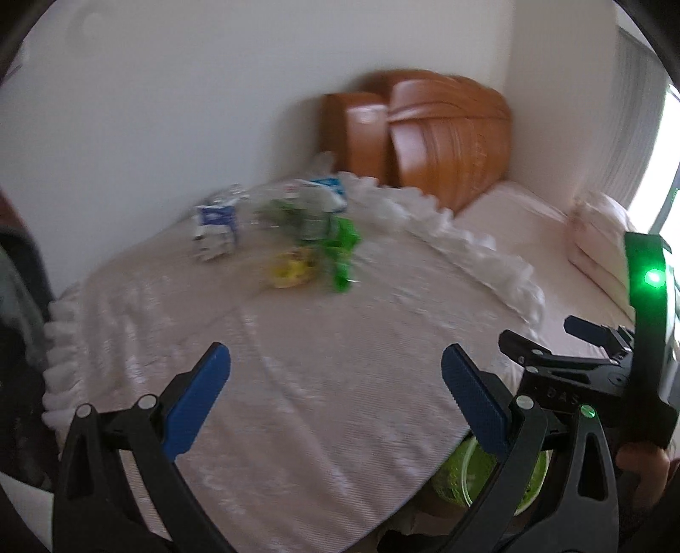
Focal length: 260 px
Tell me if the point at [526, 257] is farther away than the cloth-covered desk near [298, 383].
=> yes
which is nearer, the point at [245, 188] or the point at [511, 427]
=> point at [511, 427]
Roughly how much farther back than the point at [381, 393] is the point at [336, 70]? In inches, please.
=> 9.7
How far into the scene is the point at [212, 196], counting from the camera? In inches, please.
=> 19.2
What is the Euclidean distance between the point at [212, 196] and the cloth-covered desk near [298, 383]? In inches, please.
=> 16.6
